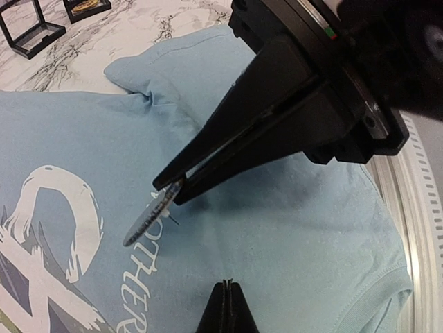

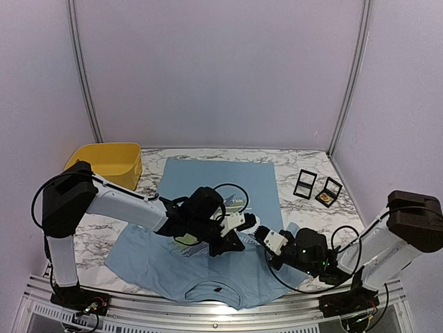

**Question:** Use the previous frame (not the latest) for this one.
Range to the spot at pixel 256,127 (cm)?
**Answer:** 8.9 centimeters

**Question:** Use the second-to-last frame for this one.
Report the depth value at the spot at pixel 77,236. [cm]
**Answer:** 13.3 centimeters

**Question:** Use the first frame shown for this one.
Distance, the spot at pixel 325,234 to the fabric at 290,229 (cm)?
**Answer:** 2.7 centimeters

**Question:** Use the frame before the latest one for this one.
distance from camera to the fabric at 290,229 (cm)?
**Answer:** 15.3 centimeters

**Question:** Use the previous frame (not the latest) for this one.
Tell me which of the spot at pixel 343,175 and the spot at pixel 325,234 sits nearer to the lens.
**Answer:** the spot at pixel 325,234

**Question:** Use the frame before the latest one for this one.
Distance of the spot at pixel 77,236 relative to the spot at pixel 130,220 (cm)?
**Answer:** 4.1 centimeters

